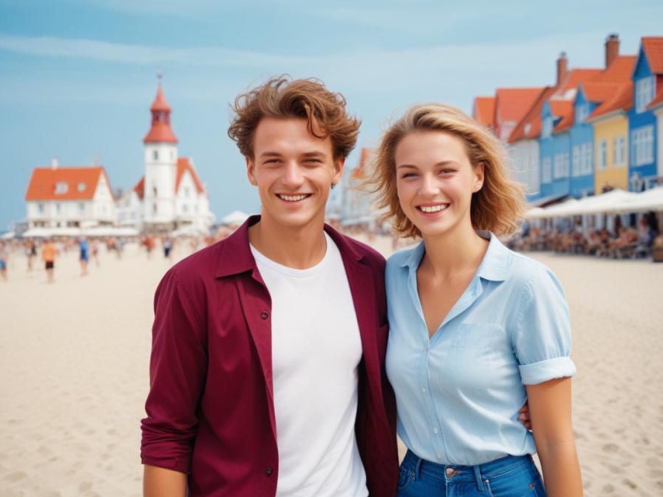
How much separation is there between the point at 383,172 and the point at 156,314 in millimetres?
1165

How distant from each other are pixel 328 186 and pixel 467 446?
1.09 m

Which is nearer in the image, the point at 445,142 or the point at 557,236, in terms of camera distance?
the point at 445,142

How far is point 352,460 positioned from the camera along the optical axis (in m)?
2.47

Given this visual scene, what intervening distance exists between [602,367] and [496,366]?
294 inches

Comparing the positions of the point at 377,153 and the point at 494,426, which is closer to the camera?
the point at 494,426

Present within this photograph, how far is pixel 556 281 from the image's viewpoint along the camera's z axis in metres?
2.27

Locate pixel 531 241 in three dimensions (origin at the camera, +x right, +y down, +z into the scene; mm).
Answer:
(11550, -409, 36849)

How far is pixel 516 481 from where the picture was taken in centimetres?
227

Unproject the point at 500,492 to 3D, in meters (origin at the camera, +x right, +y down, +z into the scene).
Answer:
(0.60, 0.87, 2.26)

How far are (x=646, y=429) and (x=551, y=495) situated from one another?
481 cm

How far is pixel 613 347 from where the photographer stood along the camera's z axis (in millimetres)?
10121

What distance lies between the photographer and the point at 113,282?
2529 cm

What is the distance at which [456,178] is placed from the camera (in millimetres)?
2478

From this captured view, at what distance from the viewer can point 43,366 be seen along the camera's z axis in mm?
10289

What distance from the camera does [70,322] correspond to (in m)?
14.9

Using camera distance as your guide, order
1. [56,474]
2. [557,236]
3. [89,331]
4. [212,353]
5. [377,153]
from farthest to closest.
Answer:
[557,236]
[89,331]
[56,474]
[377,153]
[212,353]

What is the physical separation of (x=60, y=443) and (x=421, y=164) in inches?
219

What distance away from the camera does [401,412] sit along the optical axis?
2.50m

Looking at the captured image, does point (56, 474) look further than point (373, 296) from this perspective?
Yes

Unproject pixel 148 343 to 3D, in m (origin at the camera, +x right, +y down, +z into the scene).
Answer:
(-3.30, 1.72, 11.60)

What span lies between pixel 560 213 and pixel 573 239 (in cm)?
307

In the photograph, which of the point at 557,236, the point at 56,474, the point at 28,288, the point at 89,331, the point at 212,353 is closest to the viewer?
the point at 212,353
